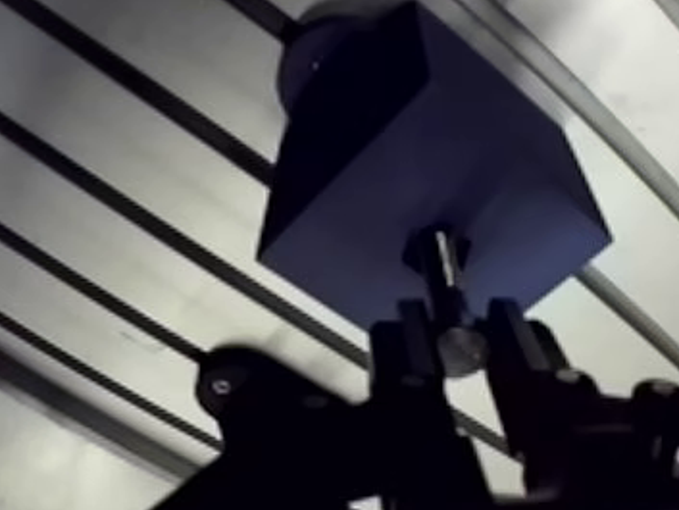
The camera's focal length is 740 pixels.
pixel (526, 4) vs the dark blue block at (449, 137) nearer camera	the dark blue block at (449, 137)
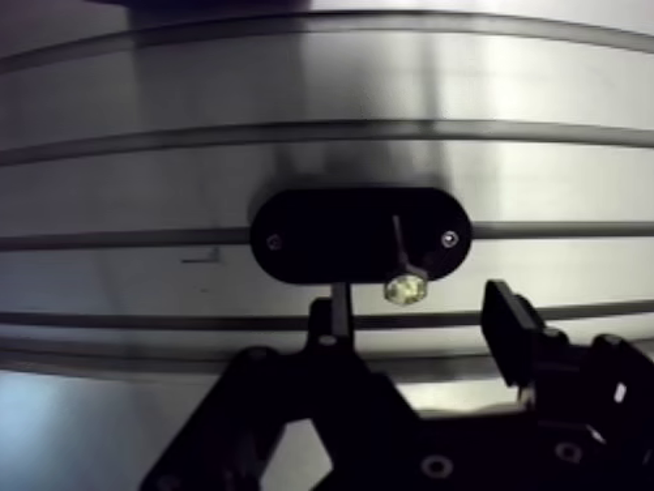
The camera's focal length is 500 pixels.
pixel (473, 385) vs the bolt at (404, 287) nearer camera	the bolt at (404, 287)
